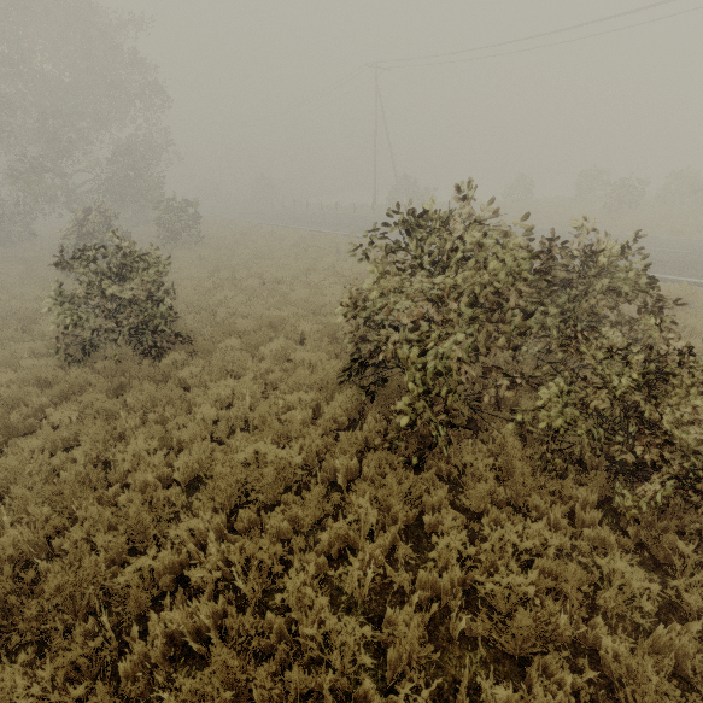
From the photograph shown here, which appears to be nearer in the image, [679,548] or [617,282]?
[679,548]

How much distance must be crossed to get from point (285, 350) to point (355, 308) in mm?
4094

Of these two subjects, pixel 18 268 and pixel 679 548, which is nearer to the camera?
pixel 679 548

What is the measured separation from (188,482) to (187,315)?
24.8 ft

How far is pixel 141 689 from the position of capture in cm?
340

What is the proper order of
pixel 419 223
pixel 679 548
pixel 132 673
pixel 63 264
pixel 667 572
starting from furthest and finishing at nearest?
pixel 63 264 > pixel 419 223 > pixel 667 572 > pixel 679 548 > pixel 132 673

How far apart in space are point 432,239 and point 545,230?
1804 centimetres

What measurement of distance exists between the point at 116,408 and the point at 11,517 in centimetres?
228

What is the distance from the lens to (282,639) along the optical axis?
3833mm

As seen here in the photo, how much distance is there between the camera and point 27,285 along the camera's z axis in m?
16.6

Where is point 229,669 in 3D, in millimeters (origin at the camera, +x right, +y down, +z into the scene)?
(-996, 2585, 3191)

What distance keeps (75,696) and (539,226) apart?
26.6m

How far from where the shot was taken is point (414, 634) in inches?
135

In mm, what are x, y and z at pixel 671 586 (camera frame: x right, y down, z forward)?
(3036, 2232, 3778)

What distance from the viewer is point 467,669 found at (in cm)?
334

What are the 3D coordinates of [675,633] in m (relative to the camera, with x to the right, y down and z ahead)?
(2.74, 2.38, 3.37)

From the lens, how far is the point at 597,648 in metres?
3.66

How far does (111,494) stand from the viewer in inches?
213

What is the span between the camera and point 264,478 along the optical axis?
5069mm

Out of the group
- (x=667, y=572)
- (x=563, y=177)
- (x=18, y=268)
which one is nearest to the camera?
(x=667, y=572)

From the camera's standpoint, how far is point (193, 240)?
24.4m

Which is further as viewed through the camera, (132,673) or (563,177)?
(563,177)

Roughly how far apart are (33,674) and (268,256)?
16994 millimetres
